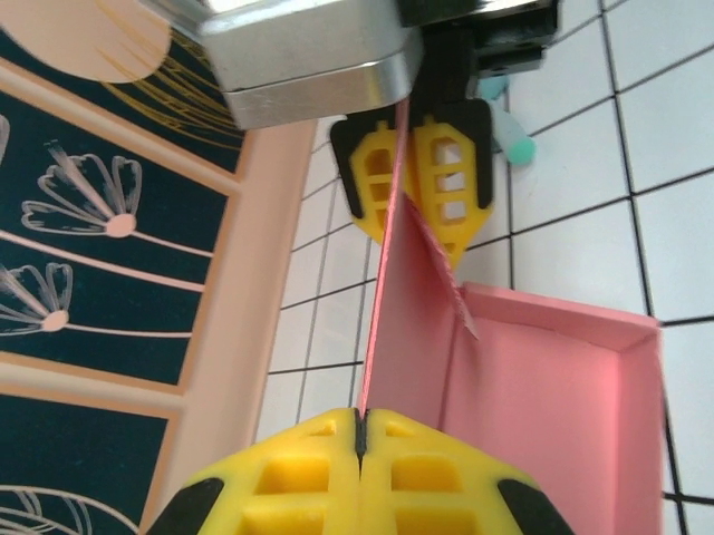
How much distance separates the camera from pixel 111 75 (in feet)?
2.115

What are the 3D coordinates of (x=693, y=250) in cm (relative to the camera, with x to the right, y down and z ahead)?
(21.6, -1.3, 27.9)

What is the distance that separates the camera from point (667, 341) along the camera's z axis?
273mm

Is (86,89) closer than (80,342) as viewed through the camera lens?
No

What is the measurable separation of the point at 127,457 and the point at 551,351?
1.710 feet

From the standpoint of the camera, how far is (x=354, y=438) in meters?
0.076

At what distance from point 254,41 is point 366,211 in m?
0.090

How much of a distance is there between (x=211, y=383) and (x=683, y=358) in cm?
55.8

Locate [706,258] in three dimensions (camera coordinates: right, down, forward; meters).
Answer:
(0.219, -0.007, 0.272)

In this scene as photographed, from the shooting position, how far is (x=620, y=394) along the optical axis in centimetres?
25.7

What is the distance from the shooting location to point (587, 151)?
36.3cm

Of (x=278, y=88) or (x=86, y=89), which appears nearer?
(x=278, y=88)

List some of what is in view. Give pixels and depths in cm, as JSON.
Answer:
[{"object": "pink paper box", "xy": [547, 401], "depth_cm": 26.2}]

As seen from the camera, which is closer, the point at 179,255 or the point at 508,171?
the point at 508,171

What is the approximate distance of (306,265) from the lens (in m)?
0.673

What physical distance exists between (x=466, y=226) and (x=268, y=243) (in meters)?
0.614

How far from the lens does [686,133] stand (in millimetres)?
306

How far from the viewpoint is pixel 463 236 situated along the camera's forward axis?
17.0 centimetres
